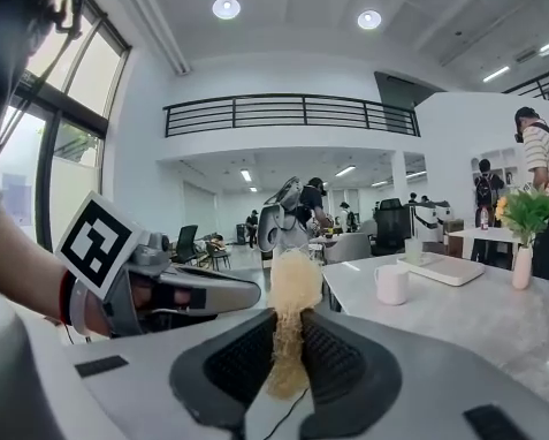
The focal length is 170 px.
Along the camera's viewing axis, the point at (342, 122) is 3.22 m out.
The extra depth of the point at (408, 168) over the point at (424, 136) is 0.96 m.
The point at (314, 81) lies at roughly 3.21 m from the camera.
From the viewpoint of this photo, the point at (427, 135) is 2.85 m away.
